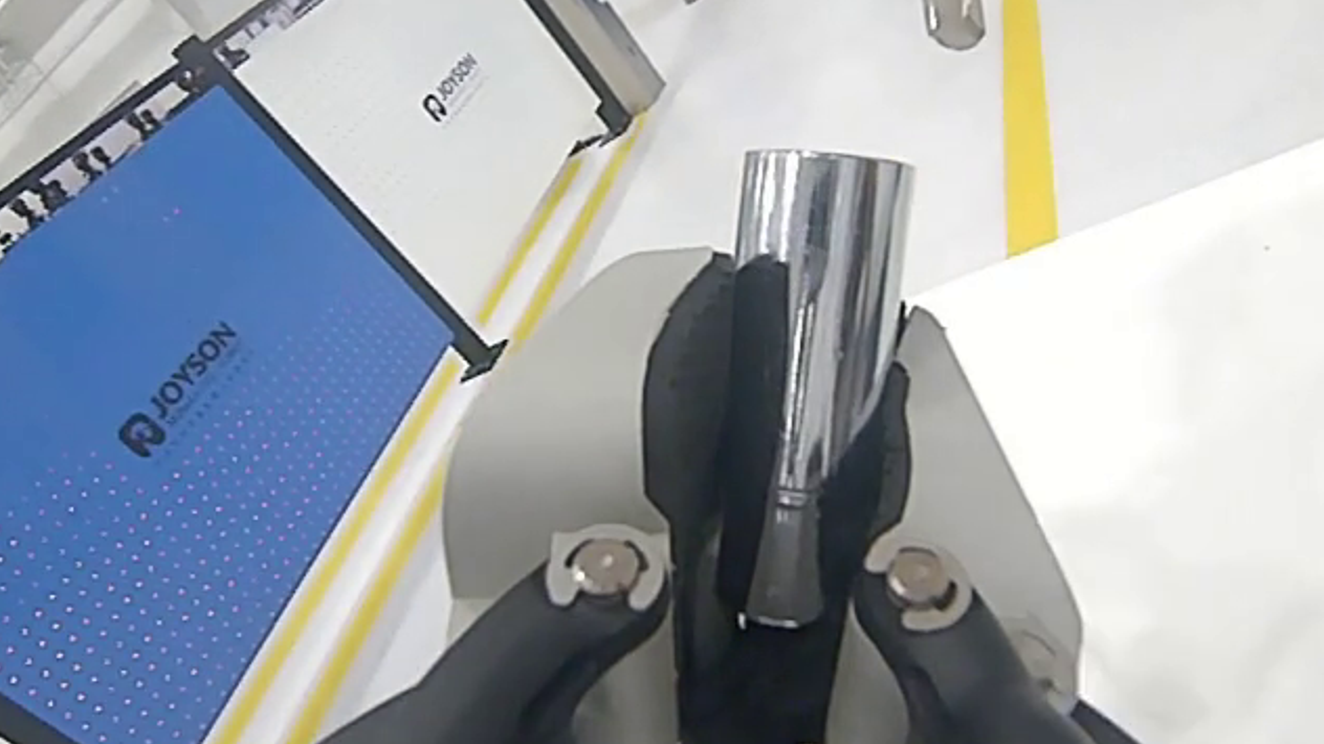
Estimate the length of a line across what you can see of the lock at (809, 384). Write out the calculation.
True span ≈ 4.8 cm
Edge pixels: (790, 630), (828, 152)
Span in pixels = √((828 − 790)² + (630 − 152)²) = 480 px
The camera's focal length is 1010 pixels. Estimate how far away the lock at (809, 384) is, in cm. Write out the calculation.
Distance from the camera = focal length × true span ÷ span in pixels = 1010 × 4.8 ÷ 480 = 10.1 cm
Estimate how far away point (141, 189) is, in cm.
233.8
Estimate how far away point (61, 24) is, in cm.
545.0
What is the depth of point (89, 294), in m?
2.166
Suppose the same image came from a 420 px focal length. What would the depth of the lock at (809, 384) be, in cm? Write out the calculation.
Distance from the camera = focal length × true span ÷ span in pixels = 420 × 4.8 ÷ 480 = 4.2 cm
